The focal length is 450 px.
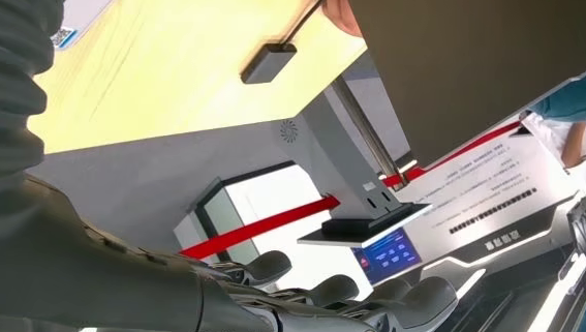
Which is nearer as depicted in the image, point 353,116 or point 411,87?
point 411,87

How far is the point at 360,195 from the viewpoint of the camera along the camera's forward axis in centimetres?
166.0

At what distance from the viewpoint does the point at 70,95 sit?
49.4 cm

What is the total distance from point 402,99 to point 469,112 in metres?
0.065

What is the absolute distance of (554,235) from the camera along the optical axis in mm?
5319

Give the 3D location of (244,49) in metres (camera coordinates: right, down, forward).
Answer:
(-0.059, -0.147, 0.572)

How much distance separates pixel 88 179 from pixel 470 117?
2556mm

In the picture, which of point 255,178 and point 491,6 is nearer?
point 491,6

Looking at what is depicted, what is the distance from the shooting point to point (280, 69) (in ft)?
2.101

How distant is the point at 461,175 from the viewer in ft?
20.398

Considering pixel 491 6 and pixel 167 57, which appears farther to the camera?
pixel 167 57

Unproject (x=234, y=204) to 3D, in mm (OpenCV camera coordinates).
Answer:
(-461, 310, 3681)

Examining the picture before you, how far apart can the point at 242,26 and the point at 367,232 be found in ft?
3.702

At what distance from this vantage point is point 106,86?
50.8cm

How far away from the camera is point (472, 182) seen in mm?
6141

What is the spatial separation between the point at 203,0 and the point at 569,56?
336 mm

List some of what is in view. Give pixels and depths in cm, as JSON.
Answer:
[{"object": "pale slab", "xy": [85, 7], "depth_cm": 35.3}]

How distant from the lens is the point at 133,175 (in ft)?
9.163
